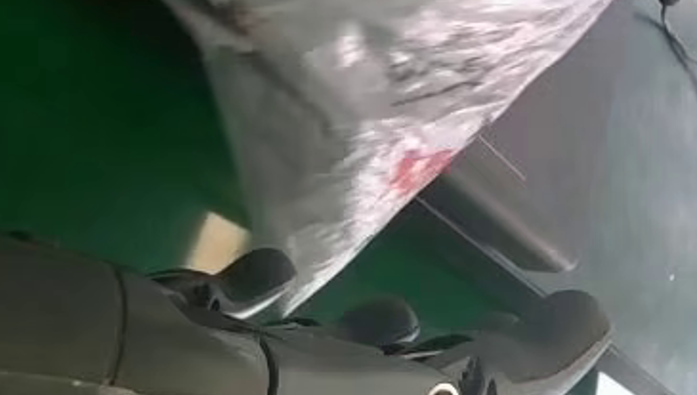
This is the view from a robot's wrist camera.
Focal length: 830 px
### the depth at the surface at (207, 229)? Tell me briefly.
304 millimeters.

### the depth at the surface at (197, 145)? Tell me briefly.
296 millimeters.

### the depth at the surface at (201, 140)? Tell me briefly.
297 millimeters.

